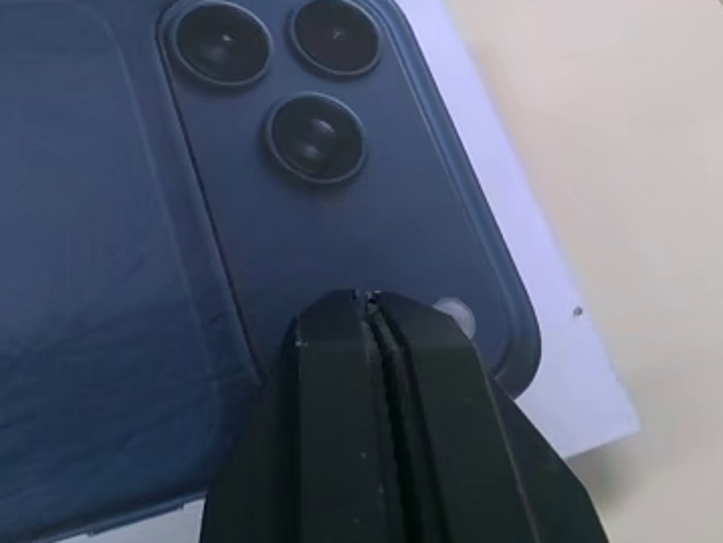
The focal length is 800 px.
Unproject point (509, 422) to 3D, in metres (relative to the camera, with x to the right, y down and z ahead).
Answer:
(0.013, 0.013, 0.072)

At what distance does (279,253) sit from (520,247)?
40 millimetres

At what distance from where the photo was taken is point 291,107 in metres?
0.121

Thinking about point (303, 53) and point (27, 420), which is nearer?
point (27, 420)

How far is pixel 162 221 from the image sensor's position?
4.14 inches

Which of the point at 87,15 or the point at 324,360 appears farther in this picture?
the point at 87,15

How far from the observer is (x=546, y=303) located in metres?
0.124

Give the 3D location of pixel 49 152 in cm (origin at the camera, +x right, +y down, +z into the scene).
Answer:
(-4.2, -1.6, 10.4)

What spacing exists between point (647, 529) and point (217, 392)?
0.088 meters

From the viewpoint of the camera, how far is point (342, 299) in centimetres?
9.5

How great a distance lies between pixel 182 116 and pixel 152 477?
0.171 ft

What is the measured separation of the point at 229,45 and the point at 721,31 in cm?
16.3

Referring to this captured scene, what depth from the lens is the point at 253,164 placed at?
0.376ft

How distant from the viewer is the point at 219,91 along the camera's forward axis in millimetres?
118

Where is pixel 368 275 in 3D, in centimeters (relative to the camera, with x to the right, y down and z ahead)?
(0.1, 0.1, 11.4)

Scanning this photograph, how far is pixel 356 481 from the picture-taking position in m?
0.064

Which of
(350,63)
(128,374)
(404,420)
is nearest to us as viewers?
(404,420)

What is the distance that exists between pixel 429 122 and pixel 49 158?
0.060m

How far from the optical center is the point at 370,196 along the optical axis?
12.0 centimetres

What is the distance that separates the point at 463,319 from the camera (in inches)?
4.59

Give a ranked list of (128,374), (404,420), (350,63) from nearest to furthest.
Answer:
1. (404,420)
2. (128,374)
3. (350,63)

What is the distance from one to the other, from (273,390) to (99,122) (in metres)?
0.054

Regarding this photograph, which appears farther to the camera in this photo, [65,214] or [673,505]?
[673,505]
